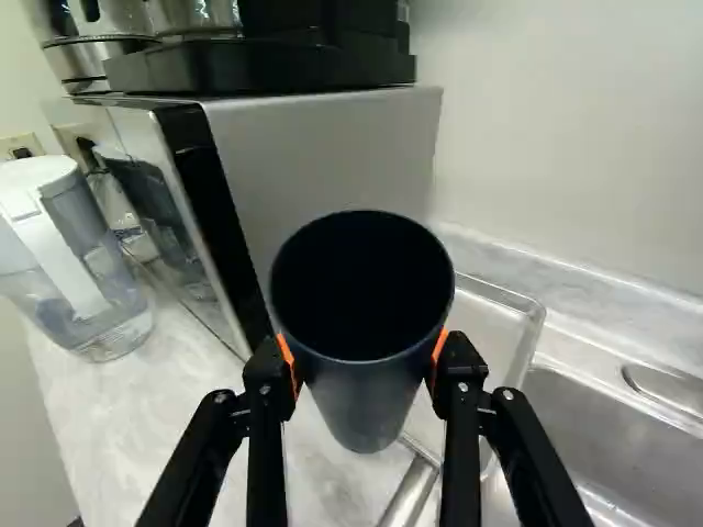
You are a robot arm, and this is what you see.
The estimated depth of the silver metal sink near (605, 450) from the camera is 14.2 inches.
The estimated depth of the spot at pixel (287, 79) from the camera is 8.4 inches.
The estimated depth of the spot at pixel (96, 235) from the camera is 12.0 inches.
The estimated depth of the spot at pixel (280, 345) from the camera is 5.2 inches.
